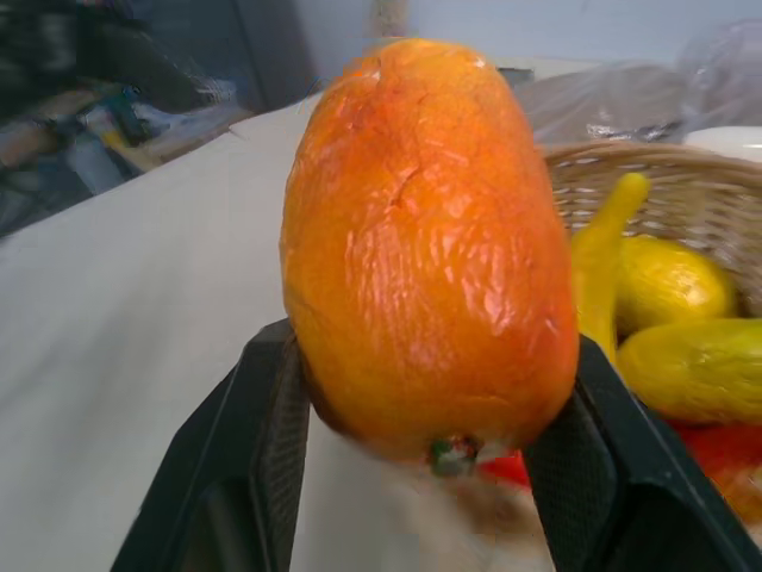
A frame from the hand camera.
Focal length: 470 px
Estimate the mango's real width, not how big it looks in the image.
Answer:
0.045 m.
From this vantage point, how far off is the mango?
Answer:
0.063 m.
